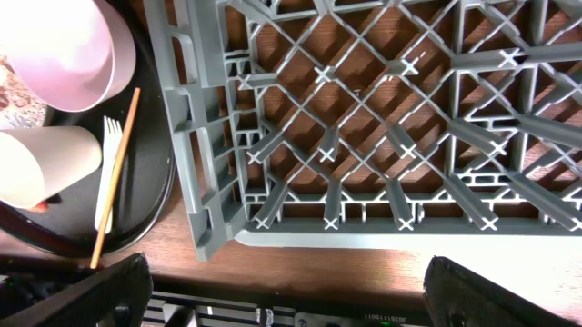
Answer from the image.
If a wipe transition reveals the image starting from the left edge, is the gripper revealed before or after the fork located at (112, 126)? after
Which side should I shove the round black tray located at (57, 231) from, right or left, so it slides out of the frame across the more distant side edge? left
